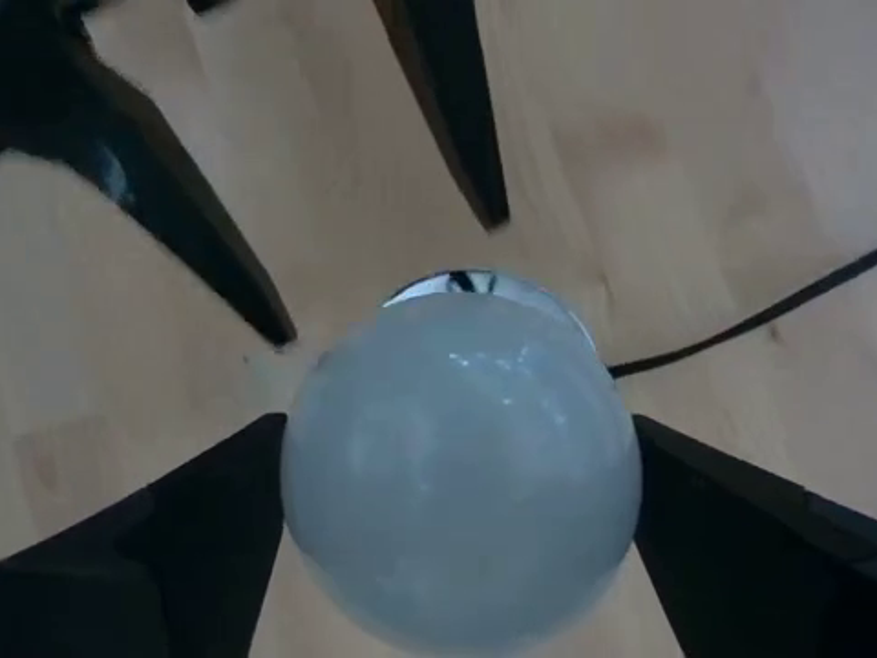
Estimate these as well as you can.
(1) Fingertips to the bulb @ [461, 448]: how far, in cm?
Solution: 2.3 centimeters
